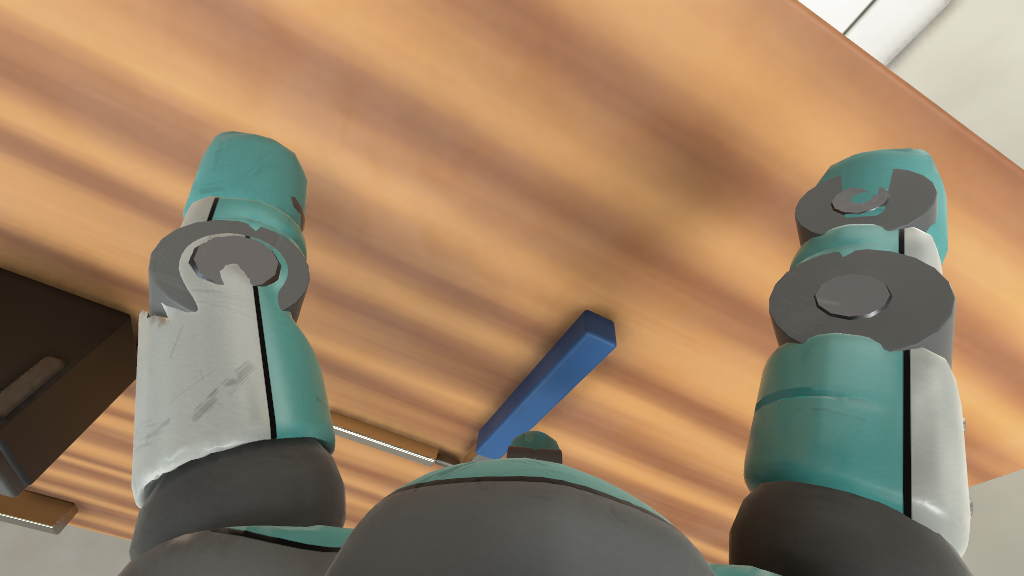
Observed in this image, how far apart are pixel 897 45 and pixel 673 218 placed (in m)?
1.01

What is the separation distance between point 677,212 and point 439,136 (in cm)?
8.9

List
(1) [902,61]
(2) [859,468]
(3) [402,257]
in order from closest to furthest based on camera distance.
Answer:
(2) [859,468], (3) [402,257], (1) [902,61]

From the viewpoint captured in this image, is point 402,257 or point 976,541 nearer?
point 402,257

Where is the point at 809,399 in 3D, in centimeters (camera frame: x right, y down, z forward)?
(4.1, 1.6, 5.8)

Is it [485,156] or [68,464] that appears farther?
[68,464]

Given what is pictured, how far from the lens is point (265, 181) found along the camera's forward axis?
0.09 meters

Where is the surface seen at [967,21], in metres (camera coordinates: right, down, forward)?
(0.749, -0.438, 0.690)

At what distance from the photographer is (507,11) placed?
11.9 cm

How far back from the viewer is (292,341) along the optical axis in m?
0.07

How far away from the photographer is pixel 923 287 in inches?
2.43

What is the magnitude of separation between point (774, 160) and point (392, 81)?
0.13 m

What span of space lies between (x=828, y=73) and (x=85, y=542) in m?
4.40

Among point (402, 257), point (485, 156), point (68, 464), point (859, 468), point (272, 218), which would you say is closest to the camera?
point (859, 468)

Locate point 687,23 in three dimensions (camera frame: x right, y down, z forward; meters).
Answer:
(0.049, -0.073, 0.116)

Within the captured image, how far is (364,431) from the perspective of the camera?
261 mm

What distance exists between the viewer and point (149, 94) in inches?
5.70

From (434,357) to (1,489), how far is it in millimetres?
206

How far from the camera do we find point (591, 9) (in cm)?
11.6

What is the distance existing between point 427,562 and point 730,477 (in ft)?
0.96

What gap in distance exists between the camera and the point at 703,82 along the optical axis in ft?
0.41

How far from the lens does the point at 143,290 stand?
0.21 meters

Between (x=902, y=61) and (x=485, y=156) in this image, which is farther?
(x=902, y=61)
